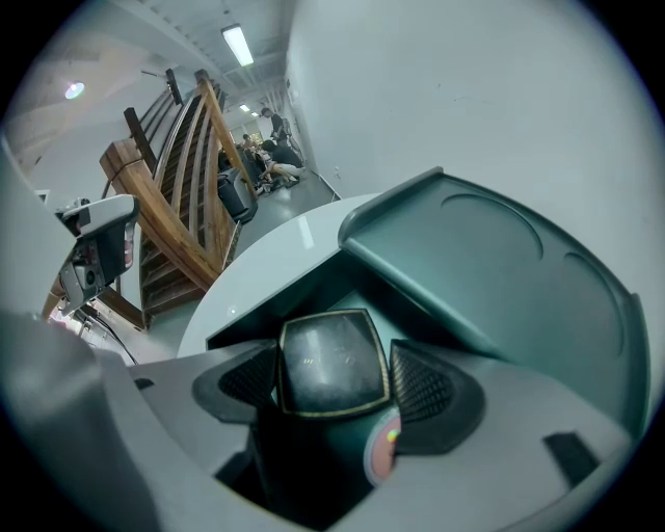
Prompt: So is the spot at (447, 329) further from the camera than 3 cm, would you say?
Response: yes

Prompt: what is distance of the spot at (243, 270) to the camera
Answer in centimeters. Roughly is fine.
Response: 22 cm

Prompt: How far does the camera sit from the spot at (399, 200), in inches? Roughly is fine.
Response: 4 in

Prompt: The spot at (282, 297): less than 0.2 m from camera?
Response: yes

